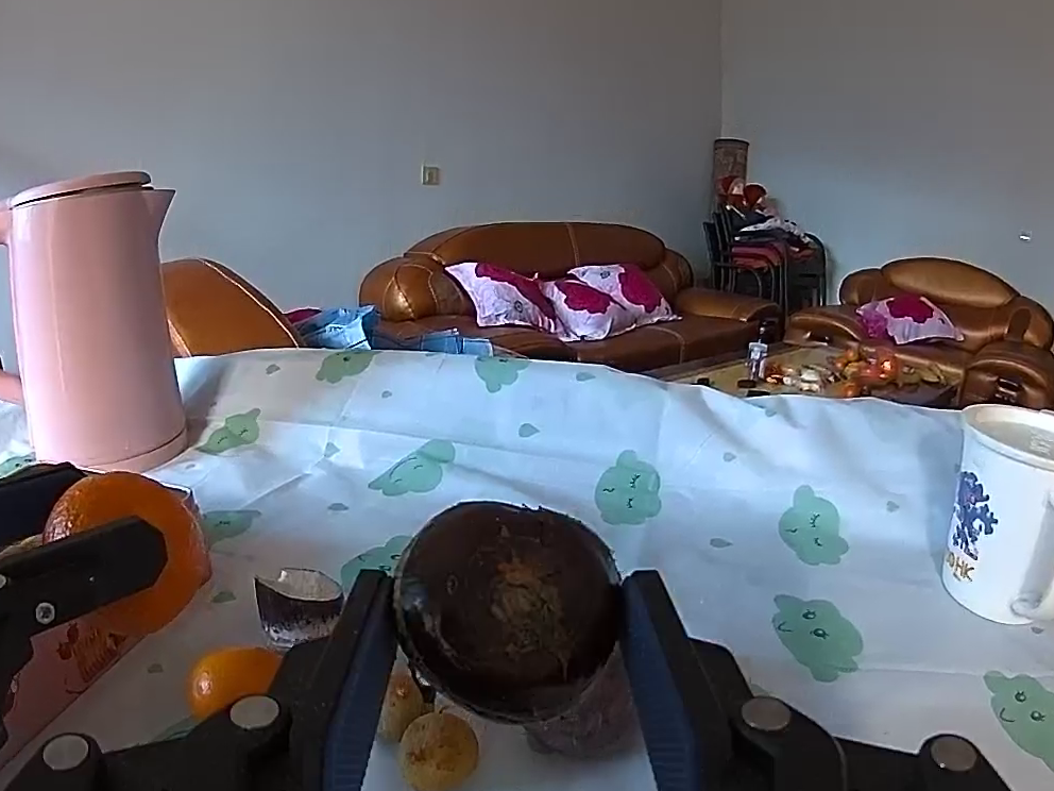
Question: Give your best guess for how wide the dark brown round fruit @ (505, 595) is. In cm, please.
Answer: about 4.0 cm

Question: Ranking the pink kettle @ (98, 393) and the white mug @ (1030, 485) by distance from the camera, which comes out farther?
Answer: the pink kettle

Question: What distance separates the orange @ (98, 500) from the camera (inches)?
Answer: about 5.9 in

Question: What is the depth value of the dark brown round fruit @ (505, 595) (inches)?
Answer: about 4.2 in

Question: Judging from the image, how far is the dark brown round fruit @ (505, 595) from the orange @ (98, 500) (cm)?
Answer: about 11.8 cm

